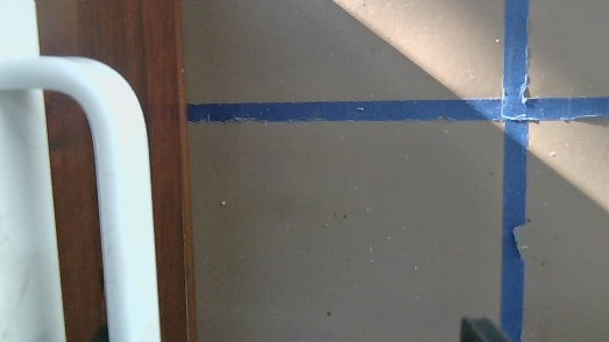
### Say how the jaws should travel, in their own frame, to arrive at the white bar handle at 1,76. In inches, please. Count right and up and forward as positive.
[-2.7, 3.0, -1.3]

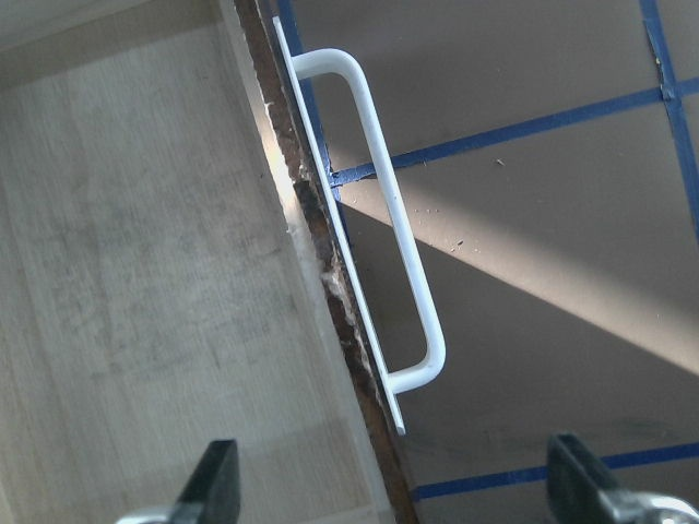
### Say how the jaws should travel, in their own frame, to arrive at the white bar handle at 323,60. In inches, please. Positive means right and up and forward.
[-1.0, 5.6, 3.4]

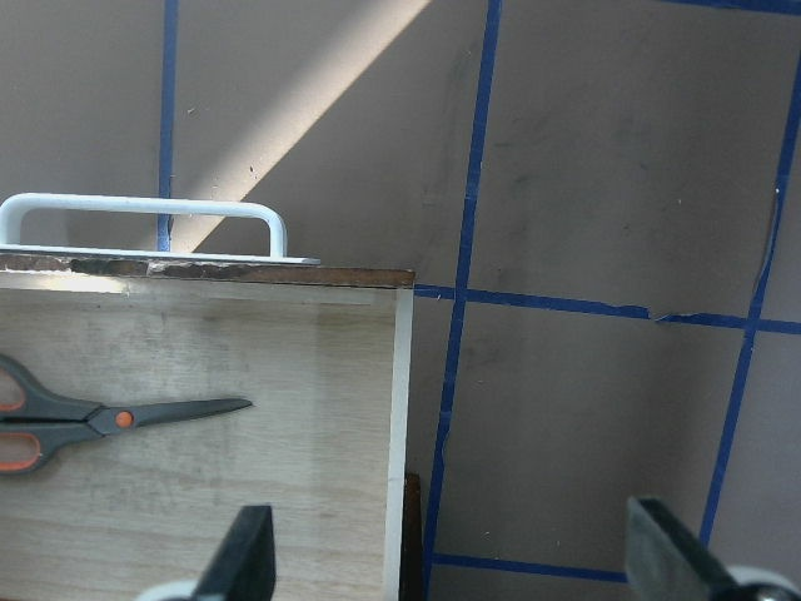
### Say how the jaws should travel, in their own frame, to arrive at the white bar handle at 18,205. In inches, please. Use signs: + is right and up and forward.
[-9.1, 3.7, 6.9]

